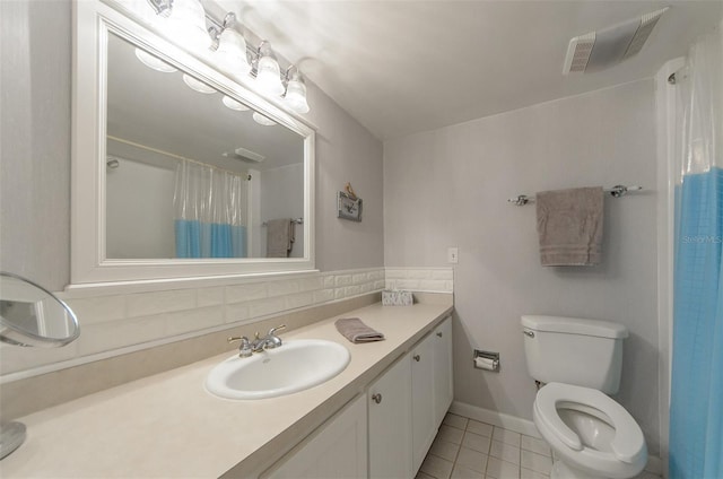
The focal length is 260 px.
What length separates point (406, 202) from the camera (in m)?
2.12

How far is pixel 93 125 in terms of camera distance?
2.31 ft

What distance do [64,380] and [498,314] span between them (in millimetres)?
1998

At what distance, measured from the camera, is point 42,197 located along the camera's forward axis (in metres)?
0.63

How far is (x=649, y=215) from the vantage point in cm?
142

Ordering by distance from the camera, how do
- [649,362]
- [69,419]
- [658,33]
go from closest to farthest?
[69,419] → [658,33] → [649,362]

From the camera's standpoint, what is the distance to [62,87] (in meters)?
0.66

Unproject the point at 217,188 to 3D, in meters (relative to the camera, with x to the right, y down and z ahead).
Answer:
(-0.58, -0.21, 1.06)

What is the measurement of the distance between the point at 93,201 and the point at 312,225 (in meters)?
0.87

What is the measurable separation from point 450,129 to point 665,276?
150 centimetres

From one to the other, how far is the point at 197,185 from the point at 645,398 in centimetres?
245

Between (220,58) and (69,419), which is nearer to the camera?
(69,419)

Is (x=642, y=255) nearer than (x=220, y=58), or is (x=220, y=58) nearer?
(x=220, y=58)

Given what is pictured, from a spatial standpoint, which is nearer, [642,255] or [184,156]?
[184,156]

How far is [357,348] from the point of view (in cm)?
103

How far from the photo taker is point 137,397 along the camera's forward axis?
2.19 ft

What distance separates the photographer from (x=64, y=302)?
65 cm

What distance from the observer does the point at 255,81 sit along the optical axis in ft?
3.71

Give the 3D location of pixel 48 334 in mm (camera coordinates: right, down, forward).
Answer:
(-650, 198, 542)

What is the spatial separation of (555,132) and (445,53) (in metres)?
0.92

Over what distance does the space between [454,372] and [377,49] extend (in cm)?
206

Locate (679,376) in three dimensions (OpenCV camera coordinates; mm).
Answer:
(1436, 620, 1180)

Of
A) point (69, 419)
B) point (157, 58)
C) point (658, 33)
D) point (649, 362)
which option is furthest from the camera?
point (649, 362)
